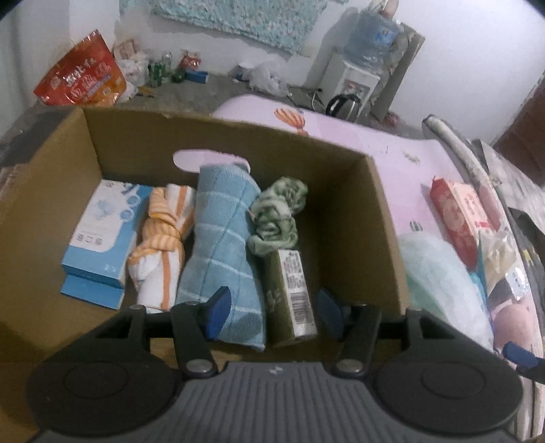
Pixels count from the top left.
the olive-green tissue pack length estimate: 7 centimetres
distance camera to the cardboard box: 18 centimetres
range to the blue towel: 20 centimetres
